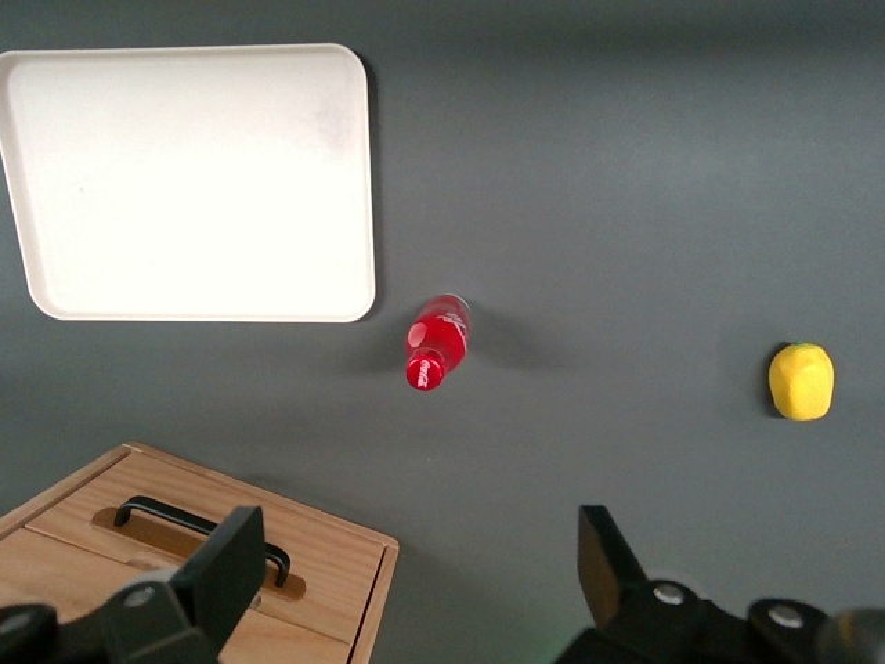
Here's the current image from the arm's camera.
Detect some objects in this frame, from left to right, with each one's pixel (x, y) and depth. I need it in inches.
1. wooden drawer box: [64, 548], 17.6 in
2. white rectangular tray: [188, 183], 21.4 in
3. red bottle: [437, 339], 16.5 in
4. yellow lemon: [802, 375], 20.2 in

